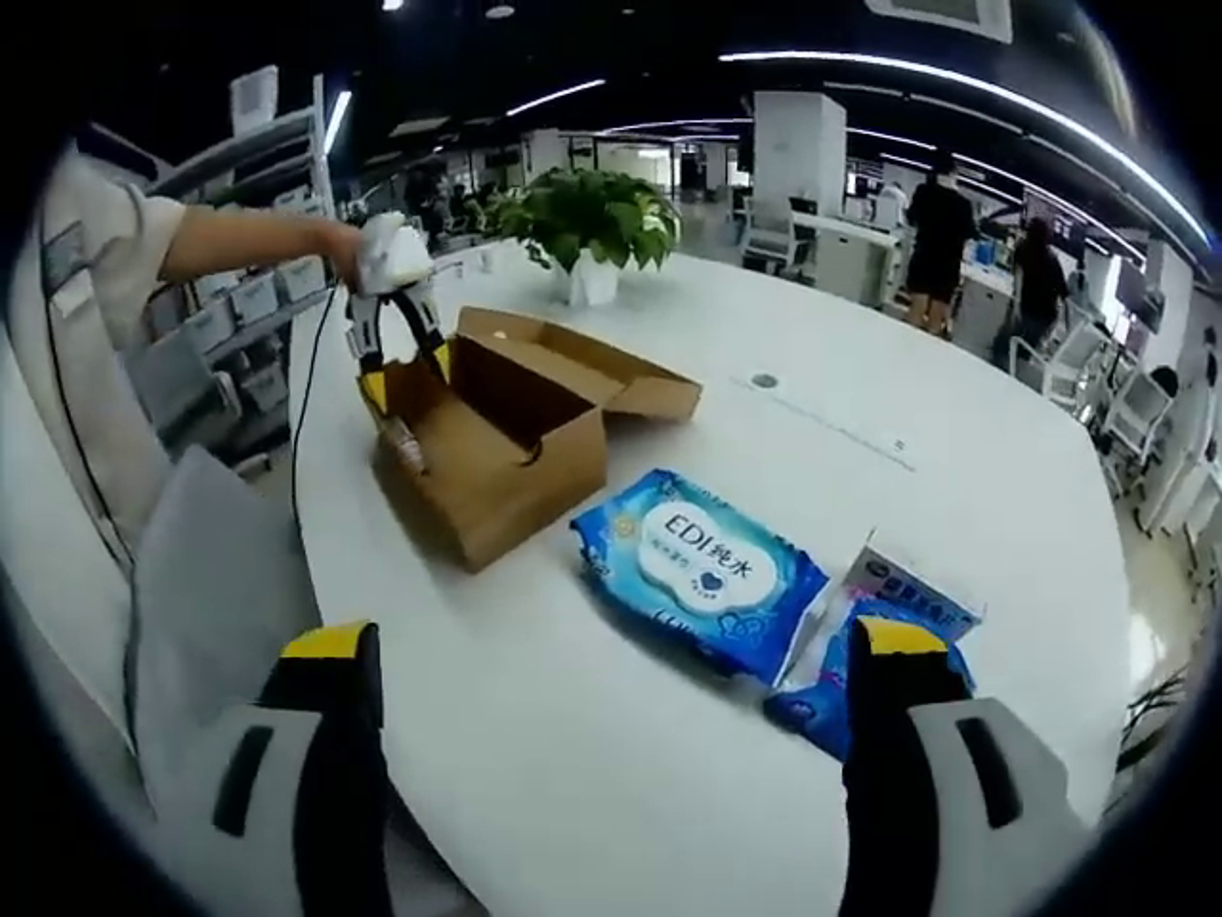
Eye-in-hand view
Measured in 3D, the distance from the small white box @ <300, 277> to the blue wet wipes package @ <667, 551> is 245.8 centimeters.
